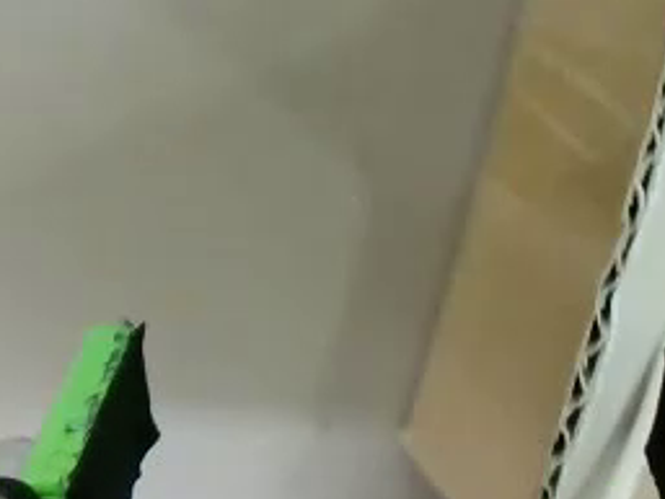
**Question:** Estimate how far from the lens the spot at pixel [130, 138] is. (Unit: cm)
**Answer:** In camera coordinates, the spot at pixel [130, 138] has a depth of 24.8cm.

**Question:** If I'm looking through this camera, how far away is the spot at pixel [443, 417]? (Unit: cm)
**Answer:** The estimated depth of the spot at pixel [443, 417] from the camera is 28.1cm.

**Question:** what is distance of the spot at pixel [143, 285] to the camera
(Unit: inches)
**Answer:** The spot at pixel [143, 285] has a depth from the camera of 10.2in.

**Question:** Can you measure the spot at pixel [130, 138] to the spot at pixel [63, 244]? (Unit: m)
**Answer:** The straight-line distance between the spot at pixel [130, 138] and the spot at pixel [63, 244] is 0.034m.

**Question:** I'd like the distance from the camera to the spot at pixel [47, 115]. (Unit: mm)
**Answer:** The camera sees the spot at pixel [47, 115] at a depth of 238mm.

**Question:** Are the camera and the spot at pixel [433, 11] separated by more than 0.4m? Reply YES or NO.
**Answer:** NO.

